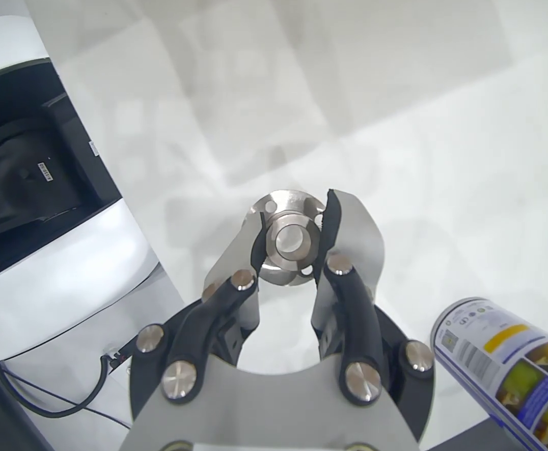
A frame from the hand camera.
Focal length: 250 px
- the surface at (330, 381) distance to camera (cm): 6.3
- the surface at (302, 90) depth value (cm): 15.8
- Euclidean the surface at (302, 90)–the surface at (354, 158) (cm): 5.8
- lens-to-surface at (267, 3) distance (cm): 14.8
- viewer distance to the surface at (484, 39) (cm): 15.5
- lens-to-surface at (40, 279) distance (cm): 40.6
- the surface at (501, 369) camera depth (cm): 13.4
